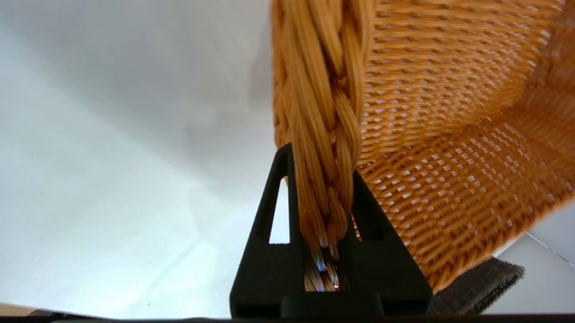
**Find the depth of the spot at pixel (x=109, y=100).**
17.4 centimeters

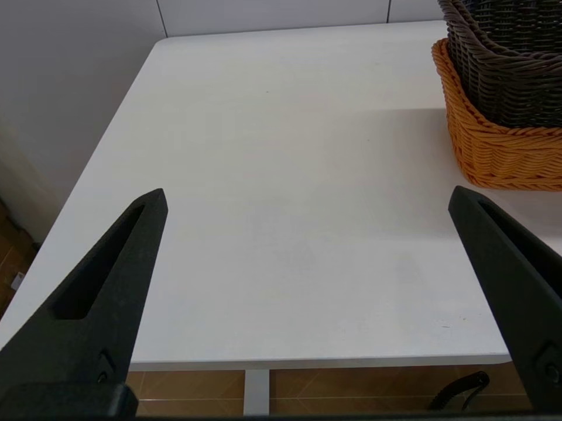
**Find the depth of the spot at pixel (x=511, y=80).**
30.3 centimeters

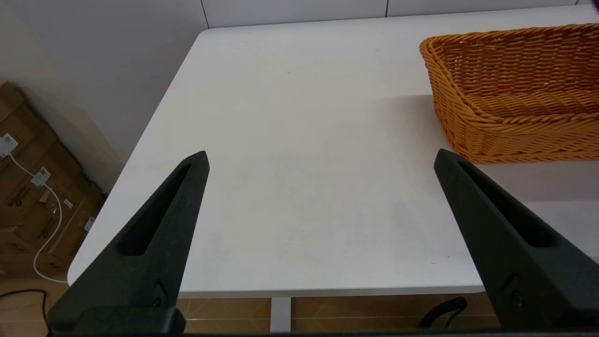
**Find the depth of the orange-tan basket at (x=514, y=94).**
43.9 centimeters

